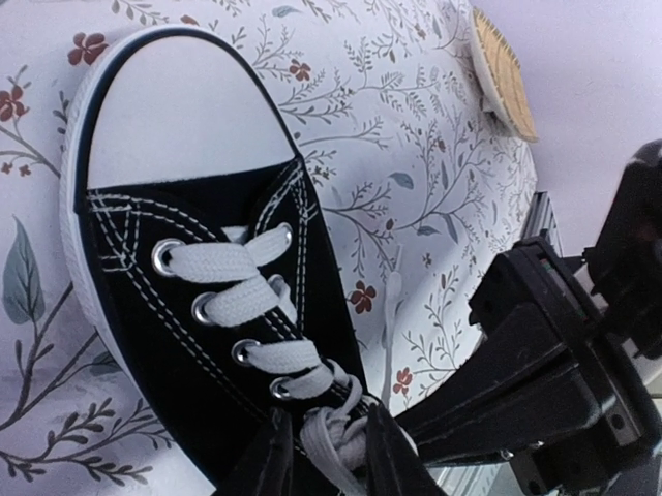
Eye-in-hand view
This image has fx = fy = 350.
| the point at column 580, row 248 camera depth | 58.9 centimeters |
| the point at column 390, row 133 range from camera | 21.7 centimeters |
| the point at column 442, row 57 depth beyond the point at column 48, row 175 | 21.4 centimeters |
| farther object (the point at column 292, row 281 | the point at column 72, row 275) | The point at column 292, row 281 |
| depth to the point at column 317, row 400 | 10.1 centimeters |
